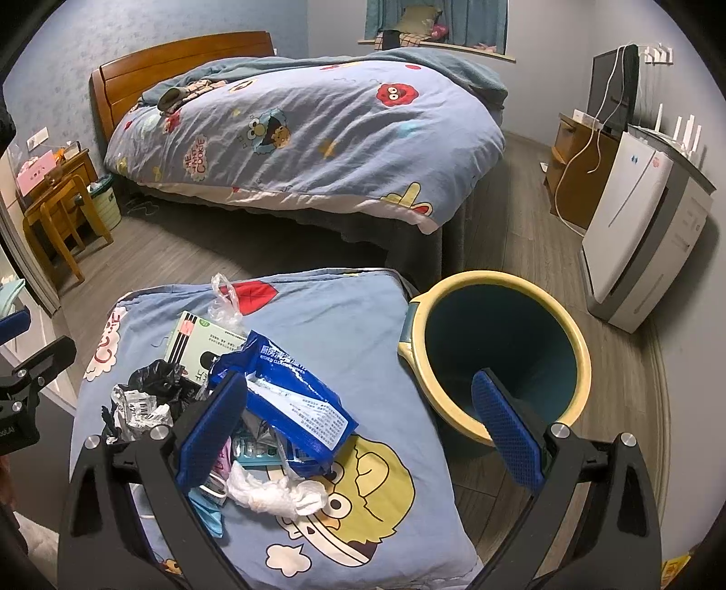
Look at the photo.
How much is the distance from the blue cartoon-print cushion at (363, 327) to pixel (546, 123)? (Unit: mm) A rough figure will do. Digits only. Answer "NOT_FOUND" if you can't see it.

2950

